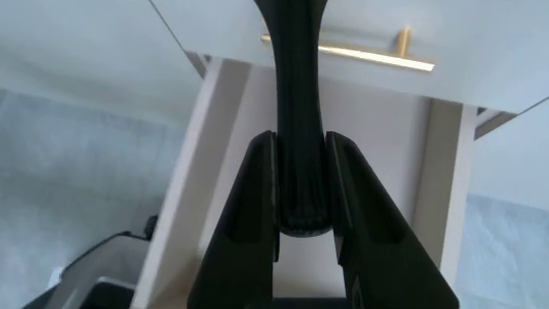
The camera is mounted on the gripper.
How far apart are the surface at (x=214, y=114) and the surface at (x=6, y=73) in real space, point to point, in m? approx 0.605 meters
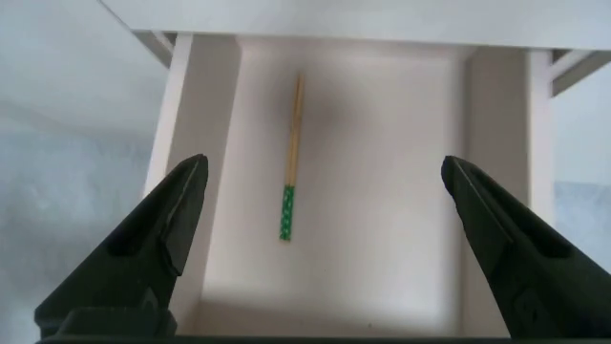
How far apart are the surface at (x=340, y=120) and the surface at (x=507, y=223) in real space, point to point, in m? approx 0.362 meters
